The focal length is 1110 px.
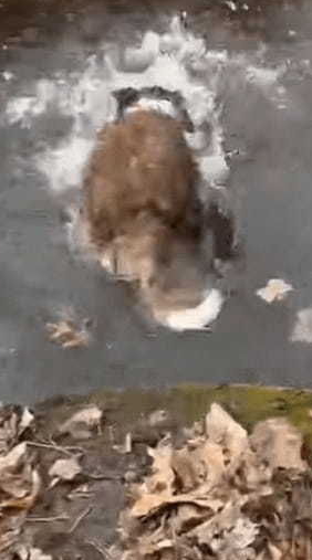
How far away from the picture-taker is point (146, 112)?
20.2ft

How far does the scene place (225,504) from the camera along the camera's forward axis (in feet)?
14.9

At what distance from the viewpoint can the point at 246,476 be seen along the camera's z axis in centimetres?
462

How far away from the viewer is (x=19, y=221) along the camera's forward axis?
5835 millimetres

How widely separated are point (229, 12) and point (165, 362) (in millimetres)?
2707

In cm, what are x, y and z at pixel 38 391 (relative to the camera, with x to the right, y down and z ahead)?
(-53, 50, 517)

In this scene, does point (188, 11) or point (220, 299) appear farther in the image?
point (188, 11)

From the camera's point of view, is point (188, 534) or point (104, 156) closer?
point (188, 534)

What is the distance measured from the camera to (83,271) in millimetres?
5584

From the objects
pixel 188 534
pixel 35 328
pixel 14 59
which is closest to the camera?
pixel 188 534

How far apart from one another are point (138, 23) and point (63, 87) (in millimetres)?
754

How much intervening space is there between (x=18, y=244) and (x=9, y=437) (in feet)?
3.80

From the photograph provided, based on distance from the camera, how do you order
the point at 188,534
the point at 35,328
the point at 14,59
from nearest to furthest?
the point at 188,534 → the point at 35,328 → the point at 14,59

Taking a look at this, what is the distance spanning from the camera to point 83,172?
5976 millimetres

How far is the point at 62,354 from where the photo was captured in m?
5.29

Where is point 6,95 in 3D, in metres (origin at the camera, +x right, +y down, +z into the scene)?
(-0.88, -1.08, 6.47)

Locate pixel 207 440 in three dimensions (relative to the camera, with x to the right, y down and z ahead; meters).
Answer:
(0.22, 0.68, 4.83)

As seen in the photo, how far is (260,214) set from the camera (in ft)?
18.9

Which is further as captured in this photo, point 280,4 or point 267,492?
point 280,4

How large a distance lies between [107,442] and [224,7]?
10.6 ft

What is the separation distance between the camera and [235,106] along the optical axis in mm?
6329

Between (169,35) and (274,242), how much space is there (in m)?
1.84

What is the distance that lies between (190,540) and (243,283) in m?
1.48
